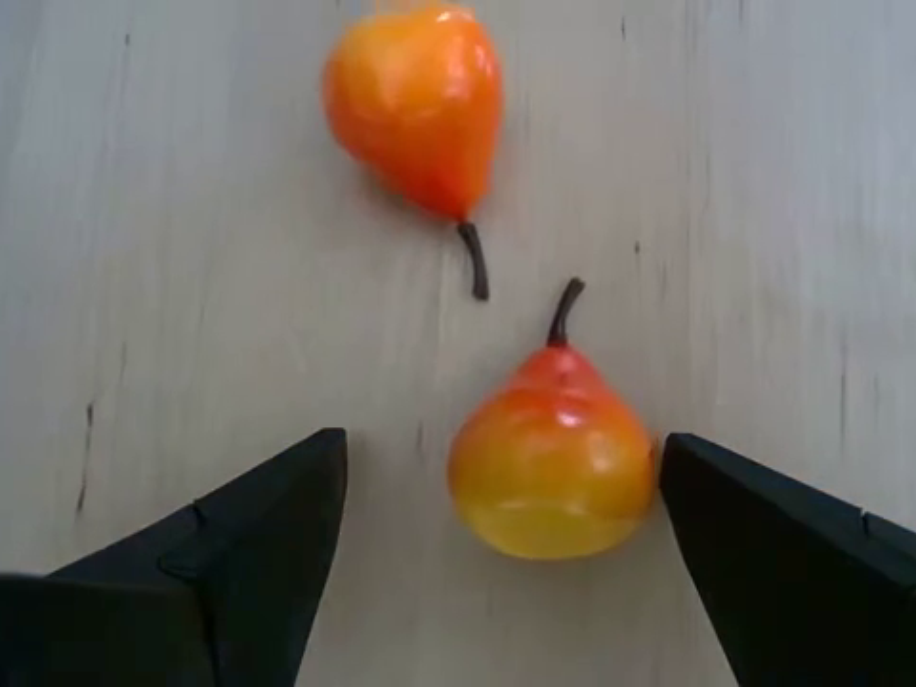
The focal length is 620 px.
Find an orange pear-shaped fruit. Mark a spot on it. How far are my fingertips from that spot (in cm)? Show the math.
Where the fingertips would meet: pixel (503, 458), depth ≈ 11.0 cm
Orange pear-shaped fruit: pixel (552, 470), depth ≈ 8.7 cm
Ahead = object depth - fingertip depth = 8.7 - 11.0 = -2.3 cm
Right of the fingertips ≈ 0.5 cm
Down from the fingertips ≈ -0.2 cm
Straight-line distance = sqrt(ahead^2 + right^2 + down^2) = sqrt((-2.3)^2 + 0.5^2 + (-0.2)^2) = 2.4 cm
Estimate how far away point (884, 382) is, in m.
0.109
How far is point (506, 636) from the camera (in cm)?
10.6
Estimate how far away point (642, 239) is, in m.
0.117
